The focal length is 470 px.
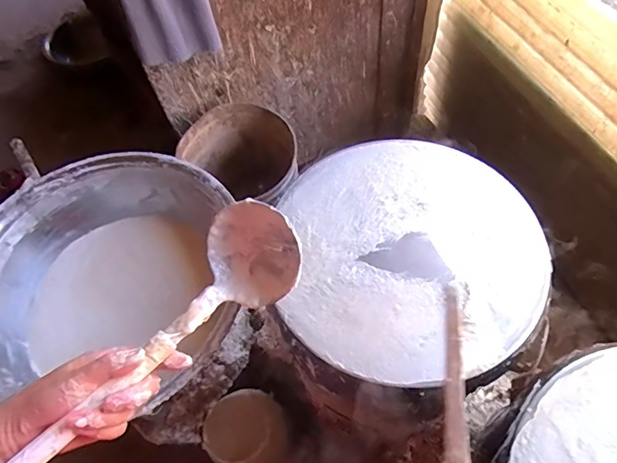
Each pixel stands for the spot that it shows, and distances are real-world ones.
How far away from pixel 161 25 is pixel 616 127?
1079 millimetres

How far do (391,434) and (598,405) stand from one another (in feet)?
1.547

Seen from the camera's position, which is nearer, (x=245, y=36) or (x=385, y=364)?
(x=385, y=364)

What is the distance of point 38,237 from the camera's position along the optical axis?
100.8cm

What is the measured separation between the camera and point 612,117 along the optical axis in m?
1.046

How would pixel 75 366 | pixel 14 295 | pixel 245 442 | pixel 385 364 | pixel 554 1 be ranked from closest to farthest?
1. pixel 75 366
2. pixel 385 364
3. pixel 245 442
4. pixel 14 295
5. pixel 554 1

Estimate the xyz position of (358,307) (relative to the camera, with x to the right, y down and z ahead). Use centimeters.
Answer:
(6.3, 9.5, 58.3)

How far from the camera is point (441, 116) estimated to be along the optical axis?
1912mm

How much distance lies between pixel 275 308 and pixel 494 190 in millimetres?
364

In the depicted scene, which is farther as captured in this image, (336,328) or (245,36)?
(245,36)

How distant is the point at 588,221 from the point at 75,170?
1.274m

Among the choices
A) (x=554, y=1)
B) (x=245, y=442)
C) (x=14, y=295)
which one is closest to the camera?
(x=245, y=442)

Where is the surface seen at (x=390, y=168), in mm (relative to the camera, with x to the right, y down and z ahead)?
(126, -97, 708)

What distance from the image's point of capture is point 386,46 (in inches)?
56.51

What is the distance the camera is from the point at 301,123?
61.34 inches

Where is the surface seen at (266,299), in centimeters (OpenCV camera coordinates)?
(-3.7, 6.2, 42.5)

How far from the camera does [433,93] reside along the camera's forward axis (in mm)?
1849

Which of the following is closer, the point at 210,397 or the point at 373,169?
the point at 373,169

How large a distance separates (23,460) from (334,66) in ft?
4.204

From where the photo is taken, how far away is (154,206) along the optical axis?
105.5 cm

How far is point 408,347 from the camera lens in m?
0.552

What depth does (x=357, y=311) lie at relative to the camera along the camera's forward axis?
58.0cm

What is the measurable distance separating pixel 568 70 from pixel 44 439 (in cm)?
125.6
